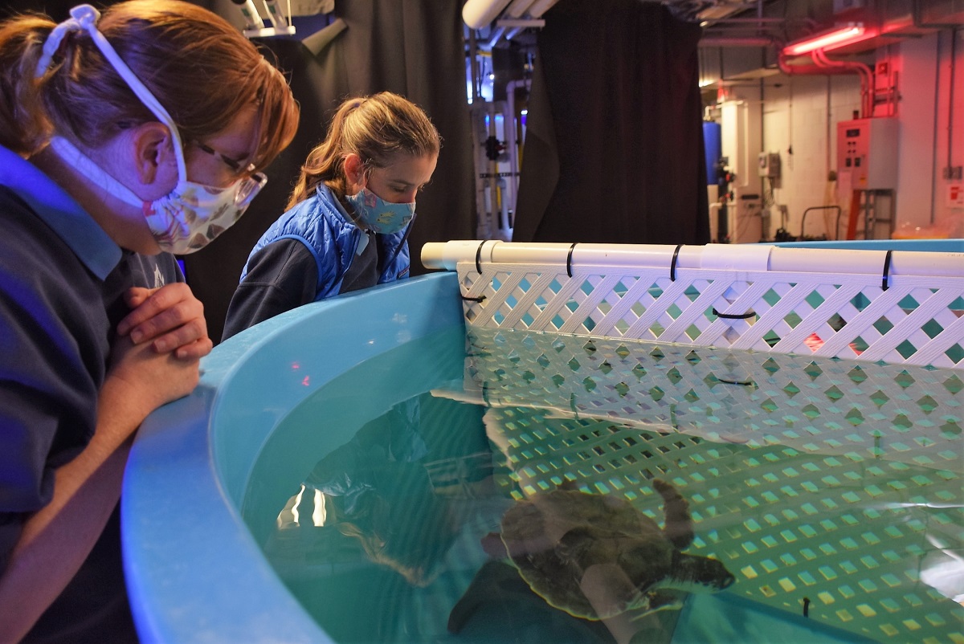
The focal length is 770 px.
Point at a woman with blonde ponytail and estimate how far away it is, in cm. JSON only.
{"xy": [342, 211], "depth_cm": 153.4}
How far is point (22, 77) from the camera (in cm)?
71.2
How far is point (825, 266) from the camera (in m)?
1.23
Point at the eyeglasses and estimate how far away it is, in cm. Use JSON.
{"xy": [226, 160], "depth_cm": 81.4}
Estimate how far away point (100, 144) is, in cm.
73.8
